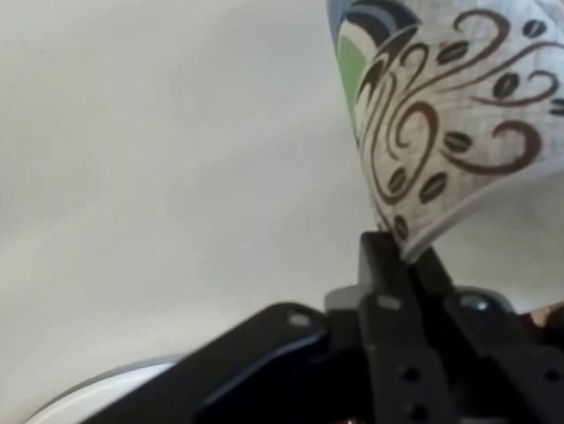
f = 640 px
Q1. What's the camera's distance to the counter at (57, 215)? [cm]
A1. Approximately 31.1 cm.

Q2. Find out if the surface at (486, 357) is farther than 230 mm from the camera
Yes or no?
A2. No.

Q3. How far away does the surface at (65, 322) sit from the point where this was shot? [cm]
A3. It's roughly 36.6 cm from the lens.

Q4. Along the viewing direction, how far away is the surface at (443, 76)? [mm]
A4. That's 146 mm.

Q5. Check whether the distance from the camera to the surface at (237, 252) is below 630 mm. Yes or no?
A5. Yes.

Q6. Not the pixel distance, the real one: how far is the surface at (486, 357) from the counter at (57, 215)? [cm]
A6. I'd say 25.2 cm.

